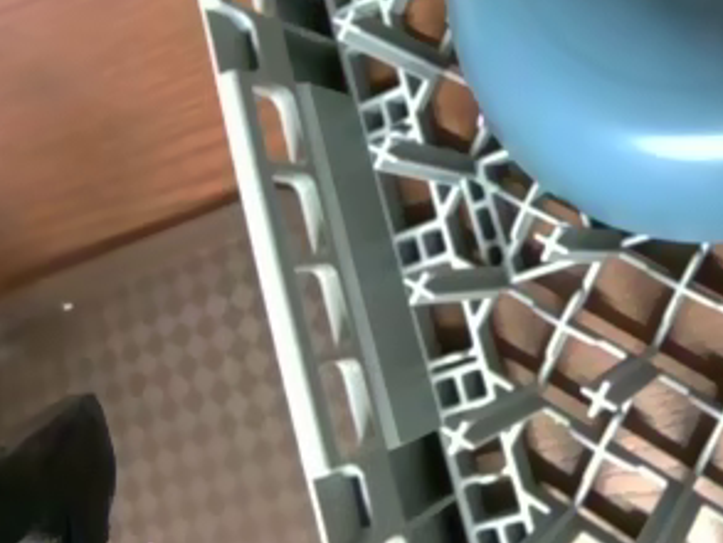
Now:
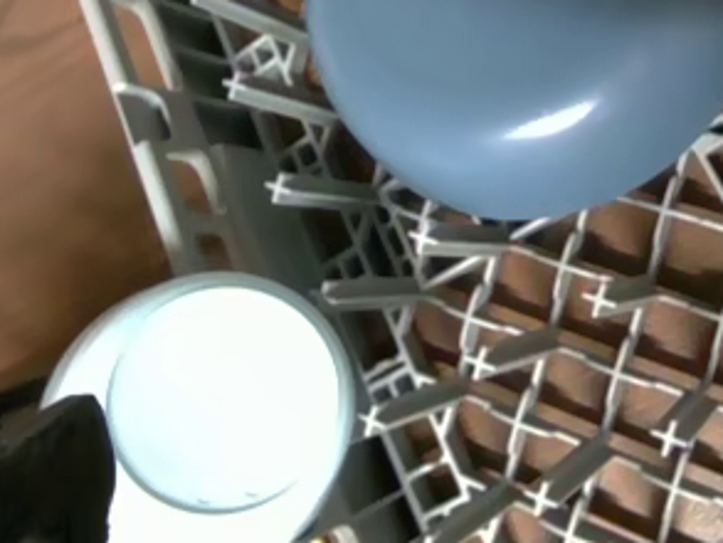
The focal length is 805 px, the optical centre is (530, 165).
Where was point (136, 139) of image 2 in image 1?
[223, 66]
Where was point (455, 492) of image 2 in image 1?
[512, 507]
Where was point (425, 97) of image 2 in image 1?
[590, 85]
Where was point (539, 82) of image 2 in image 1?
out of view
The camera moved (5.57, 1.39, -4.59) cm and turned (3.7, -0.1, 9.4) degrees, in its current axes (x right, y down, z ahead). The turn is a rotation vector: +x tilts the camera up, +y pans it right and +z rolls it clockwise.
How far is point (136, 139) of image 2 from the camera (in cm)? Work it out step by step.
In image 1: (223, 66)
Lens distortion: small
Without the rotation = (223, 66) rotated by (-3.7, 0.1, -9.4) degrees = (218, 169)
Shift in x = 218 - 136 = 82 px
Pixels from centre = 218 - 530 = -312 px
Depth = (focal length * move right - pixels from centre * move ahead) / shift = (805 * 5.57 - (-312) * (-4.59)) / 82 = (4483.85 - 1432.08) / 82 = 3051.77 / 82 = 37.2 cm
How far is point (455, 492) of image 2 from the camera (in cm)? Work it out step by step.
In image 1: (512, 507)
Lens distortion: small
Without the rotation = (512, 507) rotated by (-3.7, 0.1, -9.4) degrees = (575, 568)
Shift in x = 575 - 455 = 120 px
Pixels from centre = 575 - 530 = 45 px
Depth = (focal length * move right - pixels from centre * move ahead) / shift = (805 * 5.57 - 45 * (-4.59)) / 120 = (4483.85 - (-206.55)) / 120 = 4690.4 / 120 = 39.1 cm
